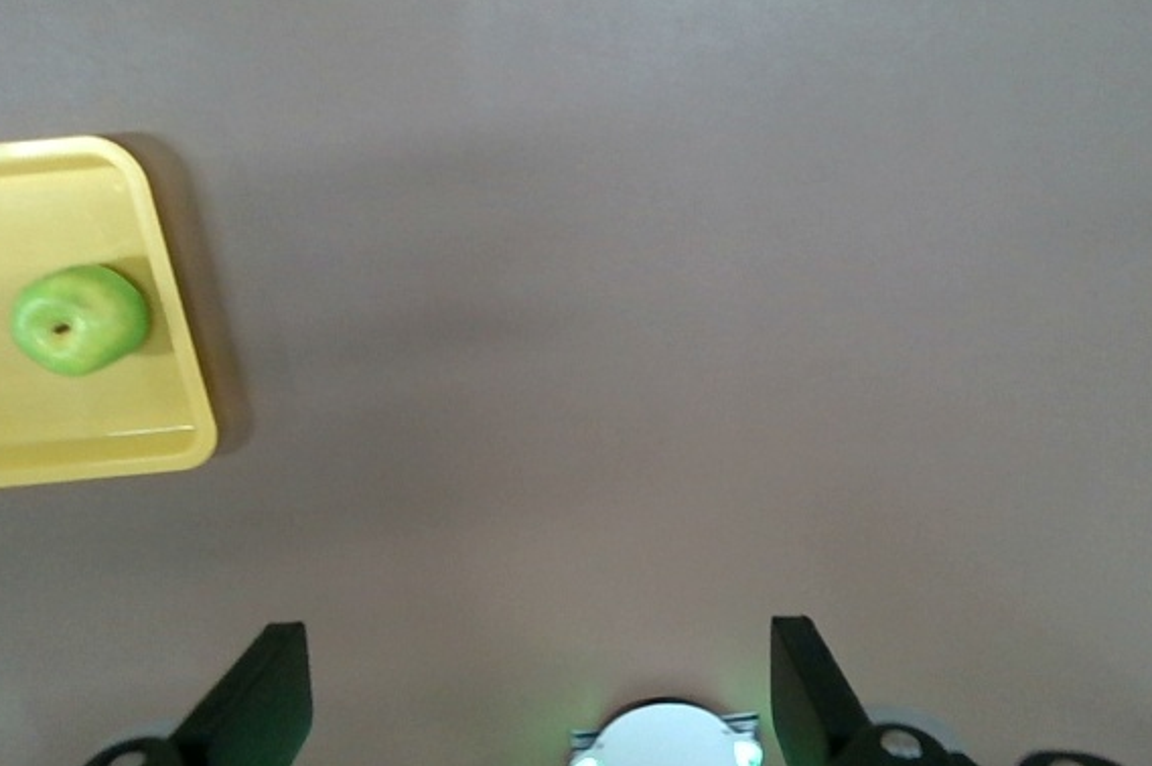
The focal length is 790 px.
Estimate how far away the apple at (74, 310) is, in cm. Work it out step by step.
Real span ≈ 7.2 cm
Edge pixels: (55, 271), (102, 365)
Apparent span = √((102 − 55)² + (365 − 271)²) = 105 px
Distance from the camera = focal length × real span ÷ apparent span = 790 × 7.2 ÷ 105 = 54.2 cm
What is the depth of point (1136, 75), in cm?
57.1
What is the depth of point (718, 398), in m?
0.652
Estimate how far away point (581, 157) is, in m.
0.582
